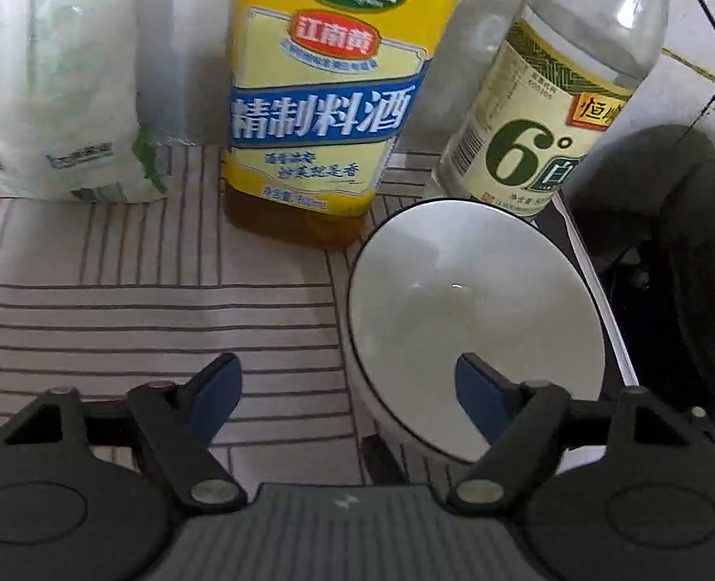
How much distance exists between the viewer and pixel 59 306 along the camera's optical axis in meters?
0.198

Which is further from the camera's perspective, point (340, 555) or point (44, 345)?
point (44, 345)

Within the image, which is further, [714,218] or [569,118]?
[714,218]

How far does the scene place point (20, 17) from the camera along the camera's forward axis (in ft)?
0.408

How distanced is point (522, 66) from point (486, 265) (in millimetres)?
104

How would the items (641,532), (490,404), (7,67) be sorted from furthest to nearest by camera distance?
(7,67) → (490,404) → (641,532)

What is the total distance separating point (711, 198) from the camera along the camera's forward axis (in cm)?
24.4

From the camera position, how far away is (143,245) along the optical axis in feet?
0.754

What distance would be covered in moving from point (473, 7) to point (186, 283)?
0.212 meters

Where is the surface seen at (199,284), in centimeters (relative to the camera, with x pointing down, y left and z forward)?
(-0.3, 8.2, 22.7)

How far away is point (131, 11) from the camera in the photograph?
0.506ft

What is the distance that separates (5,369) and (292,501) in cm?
20.5

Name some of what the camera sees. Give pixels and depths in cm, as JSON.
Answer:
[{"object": "white bag", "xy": [48, 63], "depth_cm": 14.3}, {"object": "yellow-labelled cooking wine bottle", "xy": [339, 82], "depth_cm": 16.0}, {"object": "white vinegar bottle", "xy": [551, 118], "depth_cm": 17.2}]

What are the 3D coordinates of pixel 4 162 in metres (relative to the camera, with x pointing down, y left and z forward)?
(-0.064, 0.181, 0.174)

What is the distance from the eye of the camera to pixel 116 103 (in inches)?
7.08

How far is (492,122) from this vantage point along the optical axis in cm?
18.7

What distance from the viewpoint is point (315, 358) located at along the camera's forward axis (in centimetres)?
22.4

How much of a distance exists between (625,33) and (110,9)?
21.6 centimetres
